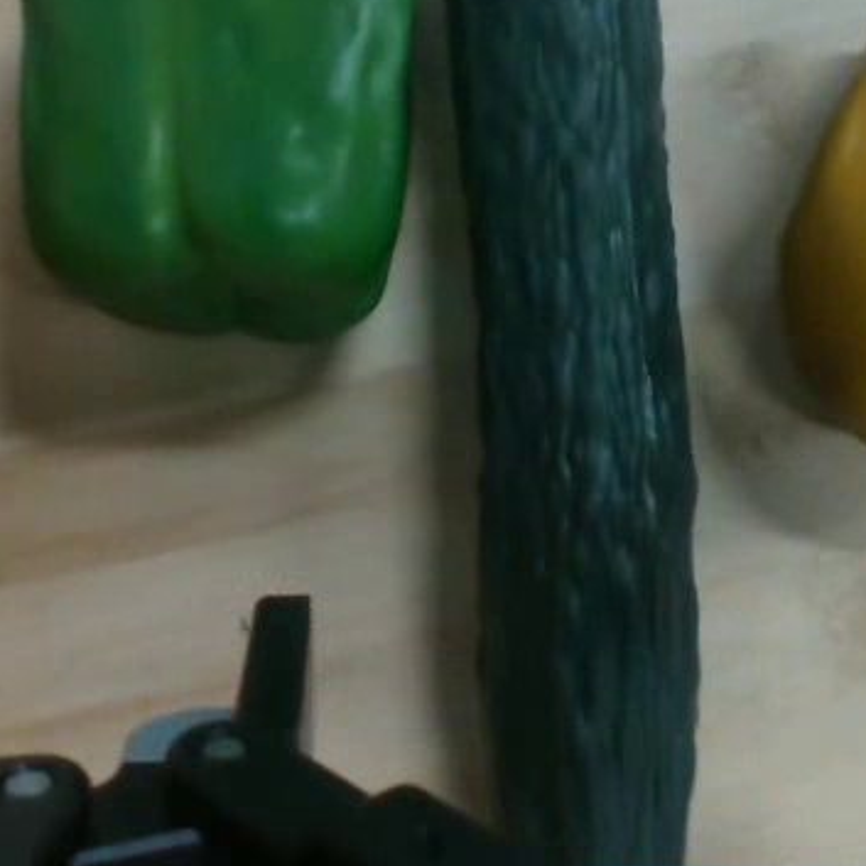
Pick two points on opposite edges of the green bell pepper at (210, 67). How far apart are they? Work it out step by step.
True size ~ 5.8 cm
Edge pixels: (26, 59), (408, 76)
Apparent size = sqrt((408 - 26)**2 + (76 - 59)**2) = 382 px
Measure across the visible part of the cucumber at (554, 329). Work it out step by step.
True size ~ 3.1 cm
Edge pixels: (480, 334), (678, 323)
Apparent size = sqrt((678 - 480)**2 + (334 - 323)**2) = 198 px
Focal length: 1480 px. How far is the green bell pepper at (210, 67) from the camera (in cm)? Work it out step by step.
Distance = focal length * true size / apparent size = 1480 * 5.8 / 382 = 22.5 cm
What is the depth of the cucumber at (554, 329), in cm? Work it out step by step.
Distance = focal length * true size / apparent size = 1480 * 3.1 / 198 = 23.2 cm
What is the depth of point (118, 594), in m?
0.260
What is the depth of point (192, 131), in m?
0.220
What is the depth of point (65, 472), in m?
0.265
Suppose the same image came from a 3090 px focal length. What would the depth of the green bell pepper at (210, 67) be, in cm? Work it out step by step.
Distance = focal length * true size / apparent size = 3090 * 5.8 / 382 = 46.9 cm
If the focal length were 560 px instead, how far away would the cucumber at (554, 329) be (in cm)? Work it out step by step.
Distance = focal length * true size / apparent size = 560 * 3.1 / 198 = 8.8 cm
